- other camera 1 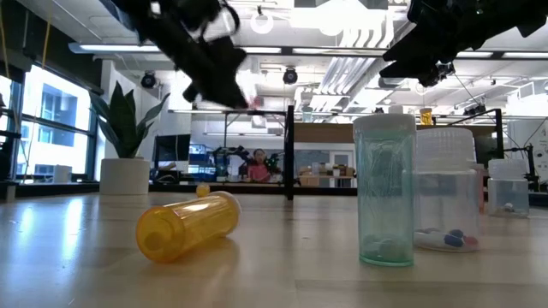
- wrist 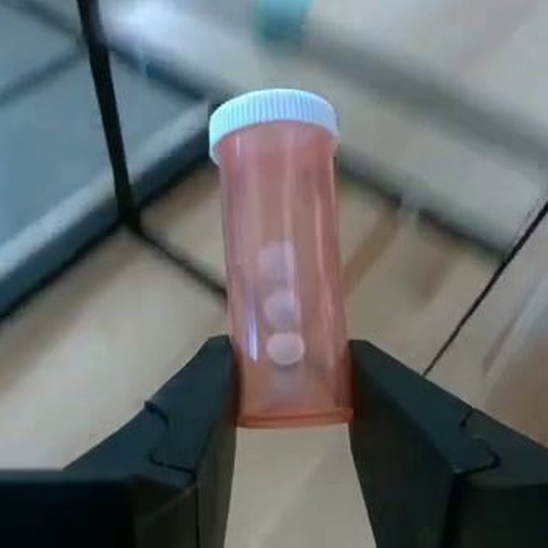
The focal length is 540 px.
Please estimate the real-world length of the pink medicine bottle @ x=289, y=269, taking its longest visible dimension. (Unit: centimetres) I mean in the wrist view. 6.6 cm
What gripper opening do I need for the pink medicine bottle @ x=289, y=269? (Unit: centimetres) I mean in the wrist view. 2.3 cm
